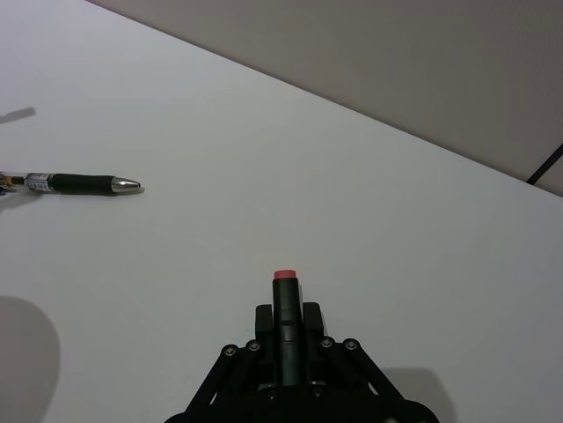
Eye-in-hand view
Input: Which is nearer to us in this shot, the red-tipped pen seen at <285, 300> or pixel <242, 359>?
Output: pixel <242, 359>
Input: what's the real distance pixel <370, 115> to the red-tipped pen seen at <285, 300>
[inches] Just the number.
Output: 6.7
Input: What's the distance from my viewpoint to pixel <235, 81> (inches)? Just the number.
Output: 11.3
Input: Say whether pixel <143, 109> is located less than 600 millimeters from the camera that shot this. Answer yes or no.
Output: yes
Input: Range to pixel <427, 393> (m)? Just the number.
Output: 0.167
